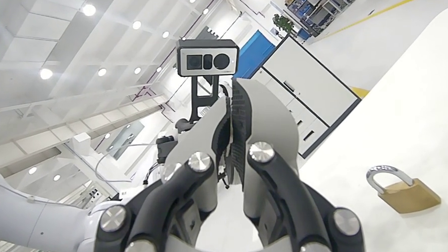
How far is the brass padlock from me, looking through this camera, in centimetres?
22.5
Figure out the length of the brass padlock. In centimetres, please.
6.5
